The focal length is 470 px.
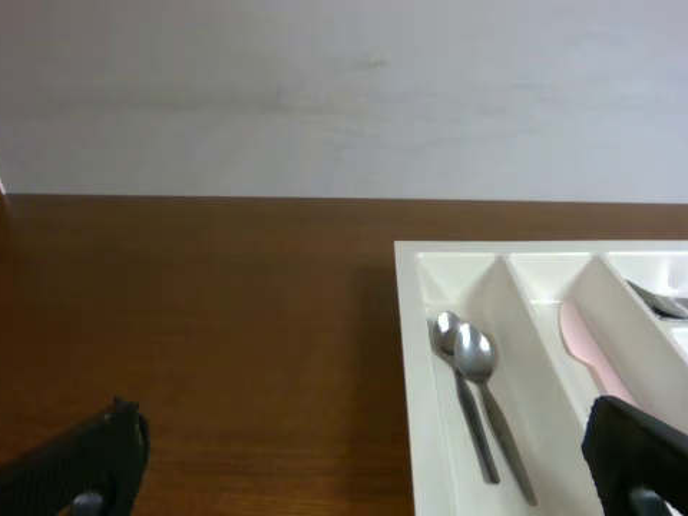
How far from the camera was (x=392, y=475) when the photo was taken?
269mm

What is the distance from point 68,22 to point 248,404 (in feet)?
1.698

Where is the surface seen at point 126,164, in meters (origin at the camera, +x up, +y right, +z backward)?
(0.126, -0.291, -0.640)

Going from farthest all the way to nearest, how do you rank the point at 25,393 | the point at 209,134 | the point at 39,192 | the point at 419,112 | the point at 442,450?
1. the point at 39,192
2. the point at 209,134
3. the point at 419,112
4. the point at 25,393
5. the point at 442,450

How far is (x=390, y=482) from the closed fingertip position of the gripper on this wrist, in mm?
197

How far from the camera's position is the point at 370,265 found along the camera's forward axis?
0.476 m

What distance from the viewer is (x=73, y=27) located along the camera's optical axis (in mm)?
565

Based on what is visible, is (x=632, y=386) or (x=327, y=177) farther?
(x=327, y=177)

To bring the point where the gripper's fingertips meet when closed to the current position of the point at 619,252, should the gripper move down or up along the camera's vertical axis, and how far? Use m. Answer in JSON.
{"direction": "up", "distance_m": 0.038}

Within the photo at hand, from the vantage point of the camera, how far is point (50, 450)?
2.87 inches

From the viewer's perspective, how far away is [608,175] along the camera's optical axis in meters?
0.573

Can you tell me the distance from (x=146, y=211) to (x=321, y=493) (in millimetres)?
474

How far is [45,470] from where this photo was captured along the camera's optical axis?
0.228ft

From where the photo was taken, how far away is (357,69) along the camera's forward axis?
21.54 inches

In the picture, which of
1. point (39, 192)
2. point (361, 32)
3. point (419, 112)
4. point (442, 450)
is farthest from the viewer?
point (39, 192)

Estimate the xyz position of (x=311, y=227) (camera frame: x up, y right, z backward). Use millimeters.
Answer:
(37, -37, -559)

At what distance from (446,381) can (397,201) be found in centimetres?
32.7

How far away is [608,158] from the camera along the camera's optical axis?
22.13 inches

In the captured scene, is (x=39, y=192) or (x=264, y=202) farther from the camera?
(x=39, y=192)

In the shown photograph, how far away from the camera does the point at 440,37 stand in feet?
1.710

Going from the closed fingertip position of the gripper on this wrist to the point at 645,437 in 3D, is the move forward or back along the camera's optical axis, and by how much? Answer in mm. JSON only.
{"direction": "back", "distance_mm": 22}

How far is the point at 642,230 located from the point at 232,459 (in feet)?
1.643

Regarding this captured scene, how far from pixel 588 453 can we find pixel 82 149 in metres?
0.700

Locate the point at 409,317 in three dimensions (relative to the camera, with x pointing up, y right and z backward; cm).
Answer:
(-4.1, 4.6, -32.1)

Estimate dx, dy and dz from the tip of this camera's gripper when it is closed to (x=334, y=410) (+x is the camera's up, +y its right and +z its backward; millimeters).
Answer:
(-69, -10, -218)

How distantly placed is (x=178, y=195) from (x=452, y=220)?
1.223 ft
